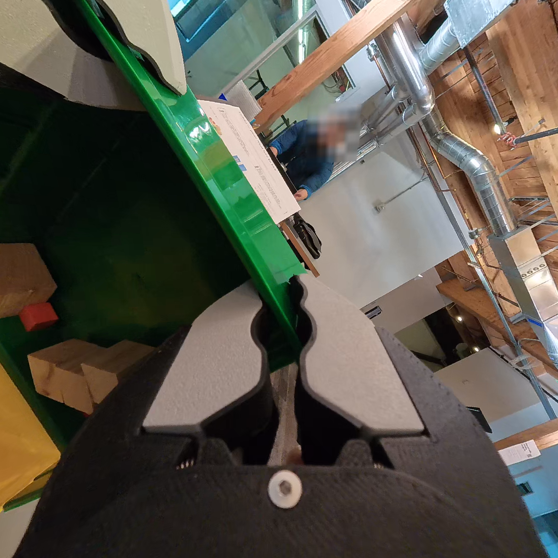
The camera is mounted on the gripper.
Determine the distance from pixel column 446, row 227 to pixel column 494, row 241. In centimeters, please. 153 centimeters
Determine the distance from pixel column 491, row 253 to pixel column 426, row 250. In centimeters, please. 89 centimeters
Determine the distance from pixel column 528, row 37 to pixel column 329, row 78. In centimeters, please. 248 centimeters
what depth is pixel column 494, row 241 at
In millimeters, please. 3086 millimeters
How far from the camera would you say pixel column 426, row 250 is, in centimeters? 464 centimeters
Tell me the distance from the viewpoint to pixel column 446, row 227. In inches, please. 178 inches
